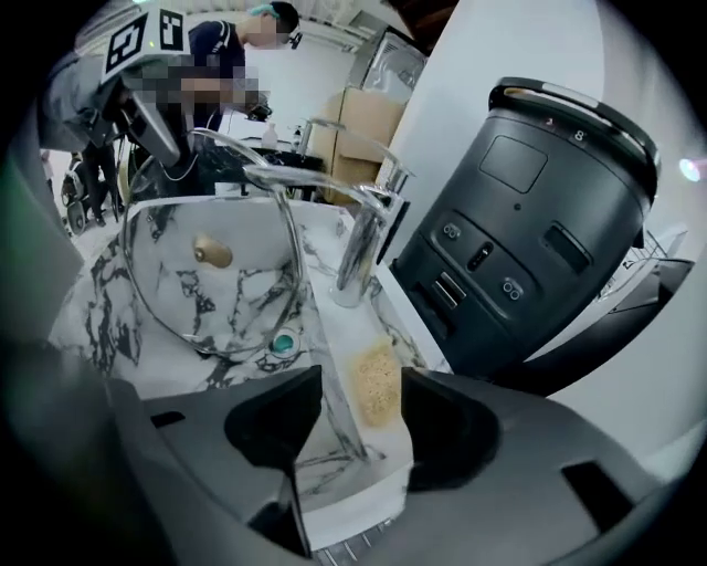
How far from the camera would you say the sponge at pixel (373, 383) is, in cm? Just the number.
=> 16.9
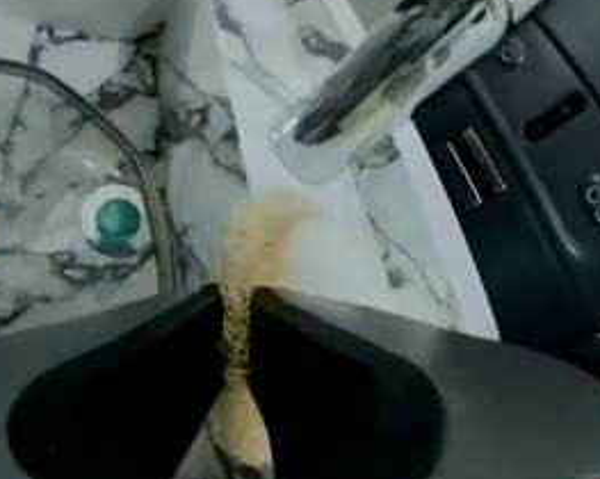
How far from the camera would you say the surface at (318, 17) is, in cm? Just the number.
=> 23.1
